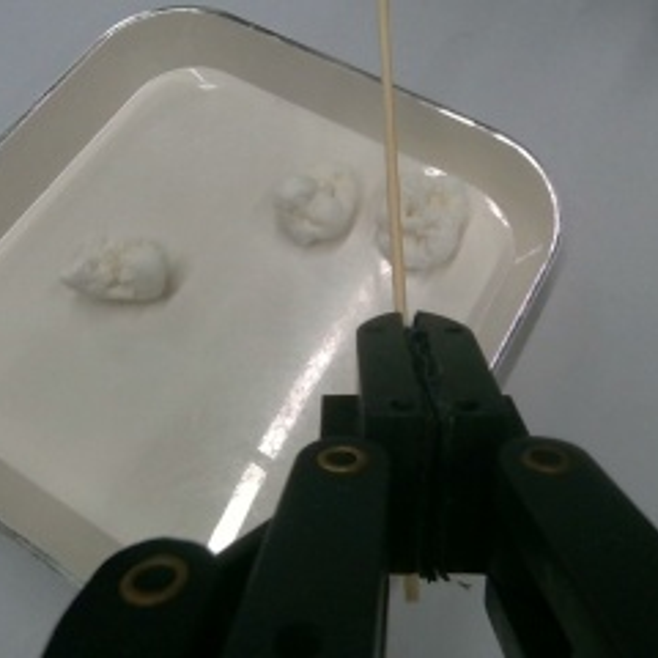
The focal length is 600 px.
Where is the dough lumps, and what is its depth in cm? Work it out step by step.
Location: (316, 206)
Opposite edges: (278, 214), (357, 204)
Apparent span = sqrt((357 - 278)^2 + (214 - 204)^2) = 80 px
True span ≈ 2.3 cm
Depth = focal length * true span / apparent span = 600 * 2.3 / 80 = 17.2 cm
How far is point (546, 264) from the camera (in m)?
0.149
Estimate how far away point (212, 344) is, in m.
0.161
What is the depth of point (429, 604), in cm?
13.6
